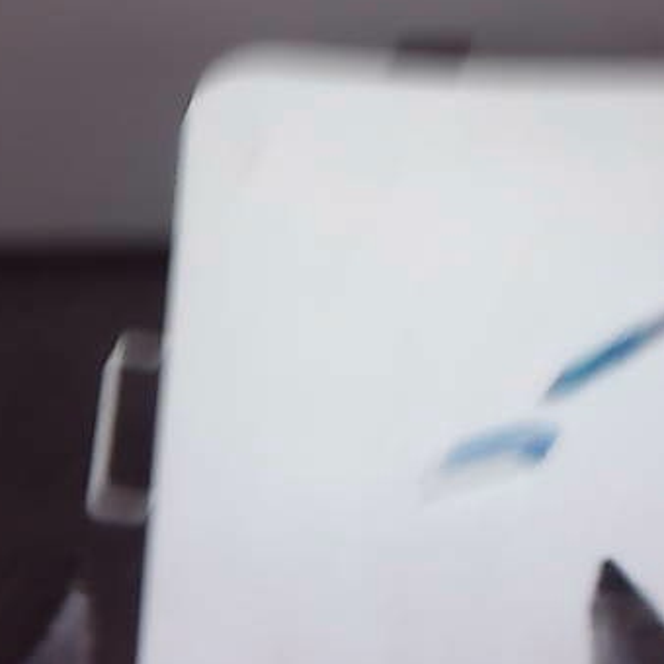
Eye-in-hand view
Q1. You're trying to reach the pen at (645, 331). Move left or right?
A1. right

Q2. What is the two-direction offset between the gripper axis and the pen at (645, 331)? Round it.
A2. 12 centimeters to the right, 20 centimeters down

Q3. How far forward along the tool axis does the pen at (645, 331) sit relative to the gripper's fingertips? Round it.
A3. roughly 33 centimeters

